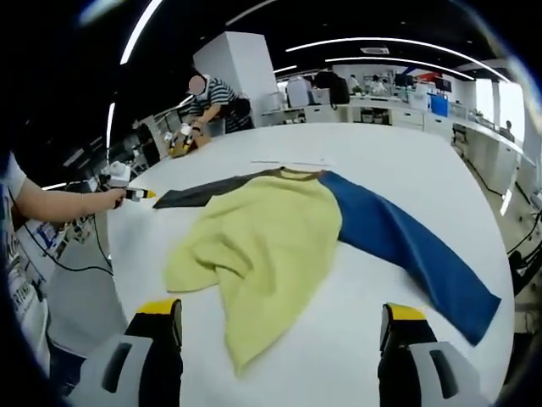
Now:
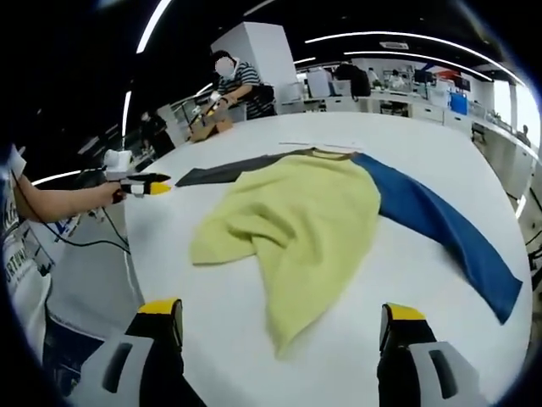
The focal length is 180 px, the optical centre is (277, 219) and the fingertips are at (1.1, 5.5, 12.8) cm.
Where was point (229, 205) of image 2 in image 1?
[198, 232]
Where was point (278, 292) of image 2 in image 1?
[233, 322]
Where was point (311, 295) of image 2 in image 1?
[264, 324]
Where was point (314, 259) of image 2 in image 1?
[269, 290]
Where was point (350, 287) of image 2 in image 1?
[302, 316]
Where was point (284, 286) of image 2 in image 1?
[240, 316]
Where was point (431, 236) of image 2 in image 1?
[393, 260]
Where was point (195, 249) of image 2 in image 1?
[167, 277]
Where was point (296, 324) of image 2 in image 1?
[249, 351]
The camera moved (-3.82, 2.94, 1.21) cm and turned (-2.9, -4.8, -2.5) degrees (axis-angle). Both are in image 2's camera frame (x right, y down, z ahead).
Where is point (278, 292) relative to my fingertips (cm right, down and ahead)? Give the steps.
In image 1: (233, 322)
Lens distortion: too large to triangulate
Depth: about 16.7 cm
Right of the camera: about 0.0 cm
Down from the camera: about 7.2 cm
Offset = (right, down, depth) - fingertips = (0.0, 7.2, 16.7) - (1.1, 5.5, 12.8) = (-1.1, 1.7, 3.9) cm
Is that point where the fingertips would close? no
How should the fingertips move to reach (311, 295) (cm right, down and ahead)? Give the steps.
In image 1: (264, 324)
Lens distortion: too large to triangulate
Depth: about 16.6 cm
Right of the camera: about 3.3 cm
Down from the camera: about 7.5 cm
Offset = (right, down, depth) - fingertips = (3.3, 7.5, 16.6) - (1.1, 5.5, 12.8) = (2.2, 2.0, 3.8) cm
Is that point where the fingertips would close? no
